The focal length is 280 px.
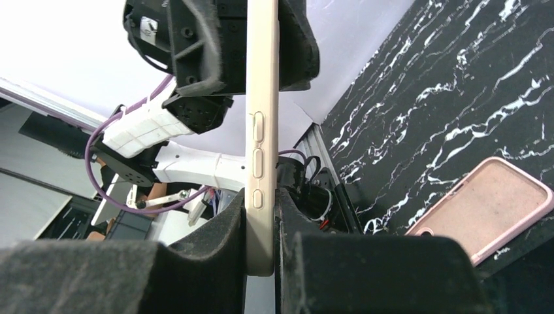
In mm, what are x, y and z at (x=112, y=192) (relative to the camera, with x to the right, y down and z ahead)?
(-329, 65, 562)

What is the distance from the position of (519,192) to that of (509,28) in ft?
0.760

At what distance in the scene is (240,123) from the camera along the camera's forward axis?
29.66 inches

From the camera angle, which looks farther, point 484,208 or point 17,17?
point 17,17

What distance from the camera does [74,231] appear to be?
262.6 cm

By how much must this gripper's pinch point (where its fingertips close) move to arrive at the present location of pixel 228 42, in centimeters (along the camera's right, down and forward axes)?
(-2.5, -9.8, 4.4)

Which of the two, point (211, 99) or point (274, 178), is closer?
point (274, 178)

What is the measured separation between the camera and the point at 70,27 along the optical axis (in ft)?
2.014

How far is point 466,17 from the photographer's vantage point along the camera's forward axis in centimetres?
43.9

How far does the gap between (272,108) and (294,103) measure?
2.088ft

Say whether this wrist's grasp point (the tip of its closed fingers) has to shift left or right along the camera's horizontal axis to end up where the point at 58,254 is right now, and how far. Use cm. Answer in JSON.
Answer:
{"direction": "left", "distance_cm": 1.7}

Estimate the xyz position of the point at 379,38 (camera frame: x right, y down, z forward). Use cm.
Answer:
(23.5, -27.9, 65.1)

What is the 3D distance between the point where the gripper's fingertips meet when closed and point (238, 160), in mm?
350

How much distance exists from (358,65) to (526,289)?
56.2 cm

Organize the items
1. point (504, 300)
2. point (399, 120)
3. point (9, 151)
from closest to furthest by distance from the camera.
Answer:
1. point (504, 300)
2. point (399, 120)
3. point (9, 151)

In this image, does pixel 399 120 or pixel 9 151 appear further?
pixel 9 151

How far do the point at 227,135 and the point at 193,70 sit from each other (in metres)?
0.593

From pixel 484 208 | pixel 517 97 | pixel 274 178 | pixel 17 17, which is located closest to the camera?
pixel 274 178

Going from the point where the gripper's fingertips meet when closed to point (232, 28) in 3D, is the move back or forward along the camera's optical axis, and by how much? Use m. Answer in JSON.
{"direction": "forward", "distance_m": 0.044}

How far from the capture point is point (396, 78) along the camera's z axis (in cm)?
53.2

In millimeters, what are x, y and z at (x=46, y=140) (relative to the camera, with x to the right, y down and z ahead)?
(-689, -58, 833)

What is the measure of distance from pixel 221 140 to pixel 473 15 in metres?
0.596

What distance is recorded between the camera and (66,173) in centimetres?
282.7

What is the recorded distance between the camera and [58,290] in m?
0.030

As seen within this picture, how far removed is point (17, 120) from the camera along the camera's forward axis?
2901 millimetres

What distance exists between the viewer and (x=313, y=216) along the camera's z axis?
519 mm

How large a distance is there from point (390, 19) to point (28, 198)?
3.302 meters
